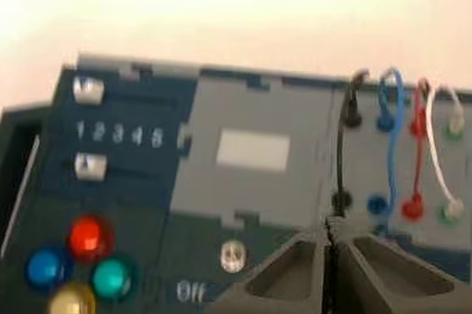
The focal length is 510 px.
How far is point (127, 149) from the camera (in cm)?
36.4
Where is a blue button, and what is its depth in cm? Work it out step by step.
Position in the image: (47, 268)
Opposite edges: (25, 268), (71, 268)
Apparent span = 71 - 25 = 46 px
Real span: about 2.9 cm
Distance = focal length * real span / apparent span = 510 * 2.9 / 46 = 32.2 cm
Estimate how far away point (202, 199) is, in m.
0.34
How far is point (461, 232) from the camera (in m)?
0.33
